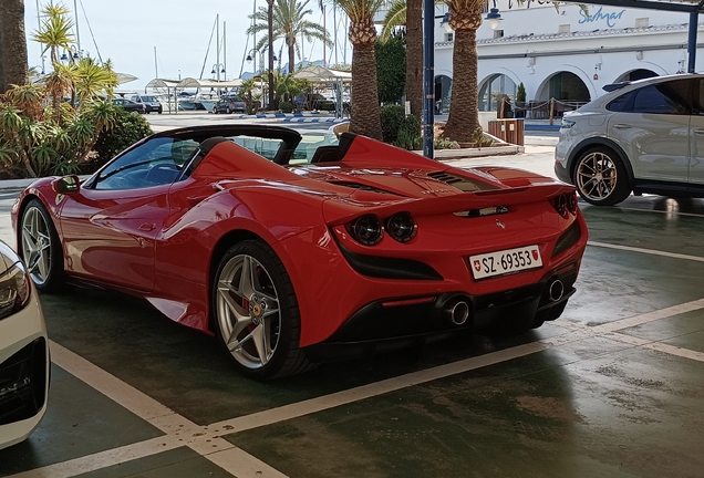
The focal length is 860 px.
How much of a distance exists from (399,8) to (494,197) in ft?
111

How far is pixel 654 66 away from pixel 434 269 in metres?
39.0

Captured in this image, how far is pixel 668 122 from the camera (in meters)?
9.78

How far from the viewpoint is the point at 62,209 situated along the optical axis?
18.6 ft

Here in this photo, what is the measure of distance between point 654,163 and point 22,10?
492 inches

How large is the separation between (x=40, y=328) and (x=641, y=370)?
2.93 meters

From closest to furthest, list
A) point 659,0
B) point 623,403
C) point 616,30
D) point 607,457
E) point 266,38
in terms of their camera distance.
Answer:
point 607,457
point 623,403
point 659,0
point 616,30
point 266,38

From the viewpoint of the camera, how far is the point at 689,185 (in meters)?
9.73

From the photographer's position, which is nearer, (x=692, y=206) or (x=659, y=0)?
(x=692, y=206)

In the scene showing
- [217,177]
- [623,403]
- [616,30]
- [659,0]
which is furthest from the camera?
[616,30]

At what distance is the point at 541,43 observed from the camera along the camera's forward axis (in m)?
44.4

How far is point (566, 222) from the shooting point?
15.2ft

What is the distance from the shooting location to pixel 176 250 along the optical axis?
15.1 feet

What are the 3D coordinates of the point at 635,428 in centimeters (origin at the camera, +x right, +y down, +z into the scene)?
(119, 80, 363)

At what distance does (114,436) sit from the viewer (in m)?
3.56

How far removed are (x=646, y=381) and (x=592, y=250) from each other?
3.73m

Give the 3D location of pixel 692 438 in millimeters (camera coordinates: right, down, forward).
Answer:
(1389, 816, 3527)

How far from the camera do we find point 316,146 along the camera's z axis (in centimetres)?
587

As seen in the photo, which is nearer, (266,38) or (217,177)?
(217,177)

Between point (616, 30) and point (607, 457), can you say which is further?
point (616, 30)

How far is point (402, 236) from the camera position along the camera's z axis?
3.90 meters

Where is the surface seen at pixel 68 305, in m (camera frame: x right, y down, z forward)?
(-1.91, 0.45, 5.82)

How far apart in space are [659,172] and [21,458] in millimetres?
8357
